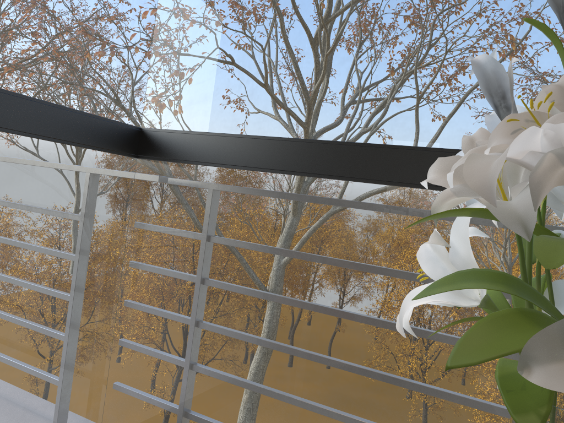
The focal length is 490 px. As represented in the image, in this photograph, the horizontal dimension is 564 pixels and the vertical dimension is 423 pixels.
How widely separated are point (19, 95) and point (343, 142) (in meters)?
0.76

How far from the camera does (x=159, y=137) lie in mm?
1441

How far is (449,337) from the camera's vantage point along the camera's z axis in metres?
4.57

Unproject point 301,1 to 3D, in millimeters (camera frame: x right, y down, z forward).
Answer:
(144, -1561, 3714)

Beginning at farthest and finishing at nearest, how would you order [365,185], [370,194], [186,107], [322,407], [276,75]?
[276,75] → [370,194] → [322,407] → [186,107] → [365,185]

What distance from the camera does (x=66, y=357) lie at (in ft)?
18.6

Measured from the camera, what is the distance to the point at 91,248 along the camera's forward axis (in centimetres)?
4779

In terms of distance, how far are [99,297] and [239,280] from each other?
63.6 feet

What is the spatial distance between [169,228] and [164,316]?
1.11 meters

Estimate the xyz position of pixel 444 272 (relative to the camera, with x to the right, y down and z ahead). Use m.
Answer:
(0.21, 0.09, 0.63)

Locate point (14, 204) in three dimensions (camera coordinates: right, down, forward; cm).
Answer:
(-321, -2, 585)

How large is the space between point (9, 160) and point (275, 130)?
379 cm

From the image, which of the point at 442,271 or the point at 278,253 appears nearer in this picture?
the point at 442,271

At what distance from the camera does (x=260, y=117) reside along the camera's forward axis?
12.5 feet

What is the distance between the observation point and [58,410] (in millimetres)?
5592

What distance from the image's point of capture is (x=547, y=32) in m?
0.64

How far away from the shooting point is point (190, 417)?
5.34 m

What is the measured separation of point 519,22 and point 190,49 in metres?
10.9

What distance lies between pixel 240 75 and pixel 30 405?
453 centimetres

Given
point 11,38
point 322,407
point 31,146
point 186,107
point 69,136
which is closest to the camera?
point 69,136

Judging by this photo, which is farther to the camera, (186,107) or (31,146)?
(186,107)

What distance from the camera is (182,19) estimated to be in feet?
13.3

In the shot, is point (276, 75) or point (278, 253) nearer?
point (278, 253)
